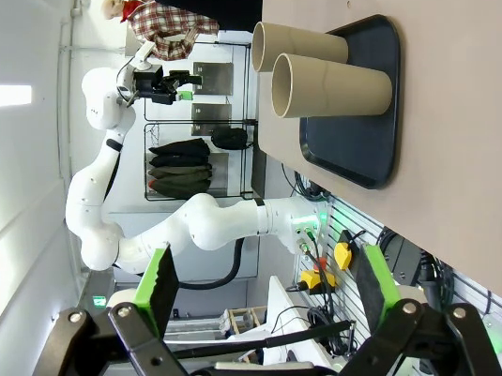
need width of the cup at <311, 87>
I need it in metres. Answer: 0.072m
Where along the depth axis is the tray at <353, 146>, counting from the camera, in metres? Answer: 0.564m
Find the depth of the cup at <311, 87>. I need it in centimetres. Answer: 40.7cm
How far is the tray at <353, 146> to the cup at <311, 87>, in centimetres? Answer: 19.6cm
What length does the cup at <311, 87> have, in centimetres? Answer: 17.2cm
